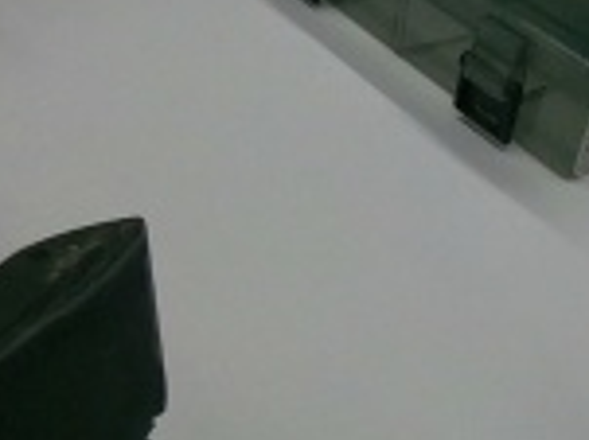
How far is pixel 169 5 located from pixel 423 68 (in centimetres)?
10.6

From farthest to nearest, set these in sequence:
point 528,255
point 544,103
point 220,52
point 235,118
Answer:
1. point 220,52
2. point 235,118
3. point 544,103
4. point 528,255

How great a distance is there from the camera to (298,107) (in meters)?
0.307

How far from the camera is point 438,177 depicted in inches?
10.99

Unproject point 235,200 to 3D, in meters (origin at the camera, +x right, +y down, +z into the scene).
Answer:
(-0.016, -0.006, 0.265)

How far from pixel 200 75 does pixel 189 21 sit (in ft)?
0.137

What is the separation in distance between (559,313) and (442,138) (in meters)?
0.088

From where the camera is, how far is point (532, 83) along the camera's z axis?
274 millimetres

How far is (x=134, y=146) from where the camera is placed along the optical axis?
0.932 ft

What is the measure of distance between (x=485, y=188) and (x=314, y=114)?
2.65 inches

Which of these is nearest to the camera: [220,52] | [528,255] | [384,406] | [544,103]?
[384,406]

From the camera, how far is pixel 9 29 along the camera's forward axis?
33.5cm

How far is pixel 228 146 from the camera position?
28.7cm

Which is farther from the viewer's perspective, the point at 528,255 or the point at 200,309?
the point at 528,255

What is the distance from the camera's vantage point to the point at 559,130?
0.273 m

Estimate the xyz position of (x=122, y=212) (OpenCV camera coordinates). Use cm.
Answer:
(-4.6, -0.2, 25.9)

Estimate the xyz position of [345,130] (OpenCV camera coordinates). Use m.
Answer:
(0.018, -0.031, 0.297)

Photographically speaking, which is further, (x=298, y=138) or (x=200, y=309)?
(x=298, y=138)

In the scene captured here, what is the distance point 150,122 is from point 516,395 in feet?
0.500

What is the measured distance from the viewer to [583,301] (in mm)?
236

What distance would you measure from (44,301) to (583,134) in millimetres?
225

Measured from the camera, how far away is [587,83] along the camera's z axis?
0.834 feet
